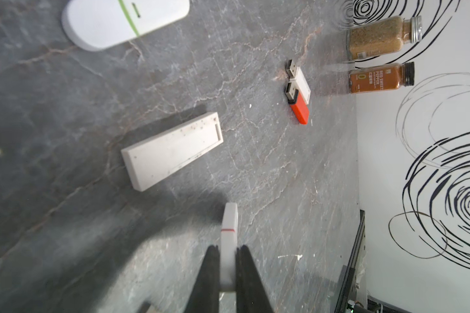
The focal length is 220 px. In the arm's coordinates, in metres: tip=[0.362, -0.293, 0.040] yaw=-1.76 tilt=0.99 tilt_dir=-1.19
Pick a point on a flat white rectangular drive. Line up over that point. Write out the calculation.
Flat white rectangular drive: at (174, 149)
Spot straight below the gripper: (180, 234)
Offset right in the picture ≈ -0.009 m
Offset up in the picture ≈ 0.043 m
Picture right, in the arm's axes = (cos(yaw), sin(yaw)) = (cos(-1.76), sin(-1.76)) = (-0.188, -0.982)
Picture up, in the arm's axes = (-sin(yaw), cos(yaw)) = (0.982, -0.188)
Move = offset right × picture right + offset up × picture up = -0.009 × (-0.188, -0.982) + 0.043 × (0.982, -0.188) = (0.044, 0.001) m
Goal = tip + move = (0.362, -0.293) + (0.044, 0.001) = (0.406, -0.292) m
Length of the move = √(0.044² + 0.001²) = 0.044 m
Lined up to begin with (within 0.02 m)? 0.044 ≥ 0.02, so no
